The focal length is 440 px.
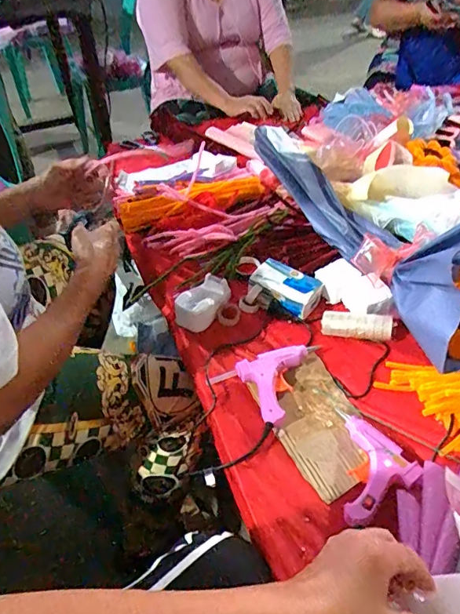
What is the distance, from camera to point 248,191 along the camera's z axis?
0.924 meters

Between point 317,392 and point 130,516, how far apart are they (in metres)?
0.376

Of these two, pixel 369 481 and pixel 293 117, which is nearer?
pixel 369 481

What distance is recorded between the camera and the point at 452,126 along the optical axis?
1006 millimetres

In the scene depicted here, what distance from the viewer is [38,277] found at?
784mm

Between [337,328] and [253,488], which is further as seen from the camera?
[337,328]

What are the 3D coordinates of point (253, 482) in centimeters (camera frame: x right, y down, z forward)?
(2.8, 20.4, 50.7)

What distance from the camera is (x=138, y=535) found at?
71.3 cm

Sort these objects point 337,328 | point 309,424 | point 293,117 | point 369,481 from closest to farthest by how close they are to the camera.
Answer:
point 369,481 < point 309,424 < point 337,328 < point 293,117

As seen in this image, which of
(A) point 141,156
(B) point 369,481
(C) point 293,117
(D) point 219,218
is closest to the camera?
(B) point 369,481

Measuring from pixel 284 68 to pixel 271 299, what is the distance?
0.996 m

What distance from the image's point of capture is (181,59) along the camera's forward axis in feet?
4.544

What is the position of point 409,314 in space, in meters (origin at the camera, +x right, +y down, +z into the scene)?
(0.247, 0.011, 0.610)

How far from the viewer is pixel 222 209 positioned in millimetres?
907

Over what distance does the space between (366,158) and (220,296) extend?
473 millimetres

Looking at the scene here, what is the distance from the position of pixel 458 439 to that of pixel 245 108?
3.434 feet

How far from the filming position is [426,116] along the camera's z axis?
1026mm

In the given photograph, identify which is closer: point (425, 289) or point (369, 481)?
point (369, 481)

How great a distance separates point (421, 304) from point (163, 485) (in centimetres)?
48.1

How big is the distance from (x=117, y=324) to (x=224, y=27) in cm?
95.8

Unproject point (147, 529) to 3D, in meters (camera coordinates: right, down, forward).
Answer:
(-0.136, 0.366, 0.715)

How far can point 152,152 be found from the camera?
1.185m

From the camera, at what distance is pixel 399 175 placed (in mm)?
800
